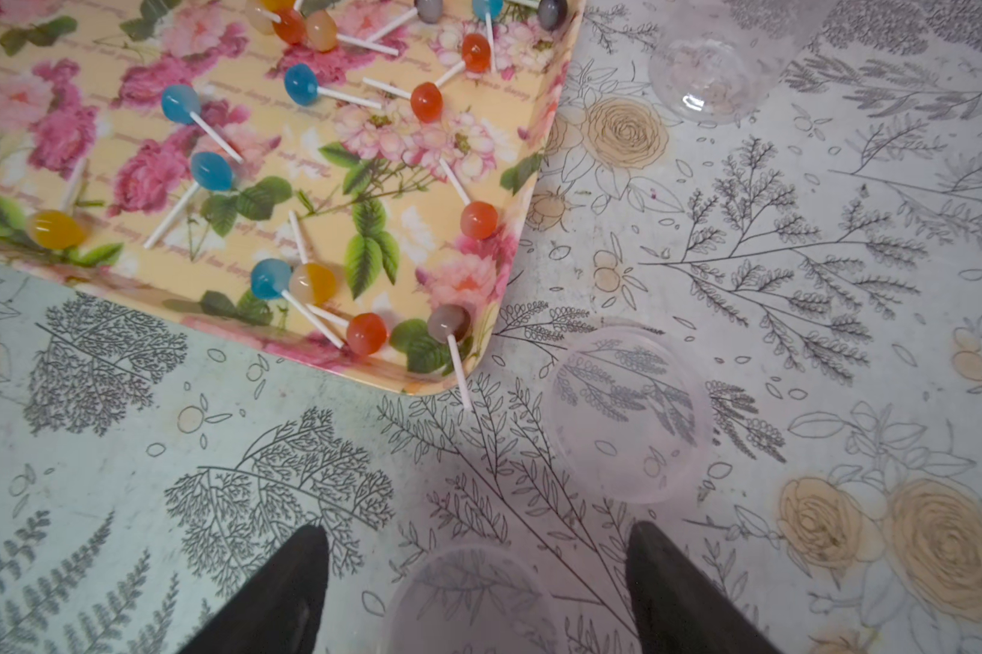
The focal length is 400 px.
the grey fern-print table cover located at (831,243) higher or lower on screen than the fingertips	higher
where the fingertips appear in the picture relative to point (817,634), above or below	above
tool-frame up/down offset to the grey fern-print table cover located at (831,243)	up: 3.9cm
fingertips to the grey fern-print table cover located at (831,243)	18.6cm
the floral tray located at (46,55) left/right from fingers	left: 20.9cm
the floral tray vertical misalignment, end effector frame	up: 10.8cm
